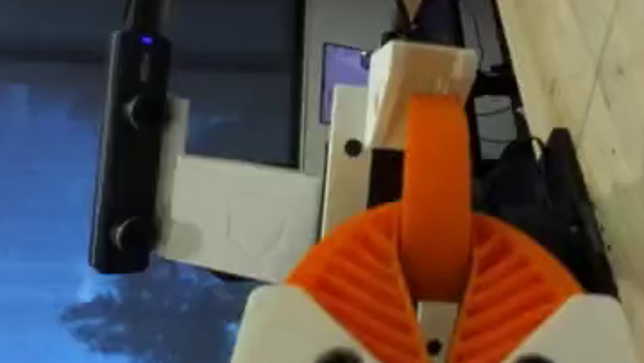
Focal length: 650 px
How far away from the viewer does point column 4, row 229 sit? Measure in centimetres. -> 225.7 cm from the camera.
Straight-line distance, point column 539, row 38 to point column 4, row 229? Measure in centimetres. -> It comes to 207.7 cm.
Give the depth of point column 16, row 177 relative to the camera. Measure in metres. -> Looks like 2.342 m.
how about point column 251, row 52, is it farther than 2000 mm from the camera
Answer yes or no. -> Yes
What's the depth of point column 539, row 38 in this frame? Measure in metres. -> Estimated at 0.587 m.
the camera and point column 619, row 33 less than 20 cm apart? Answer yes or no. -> No
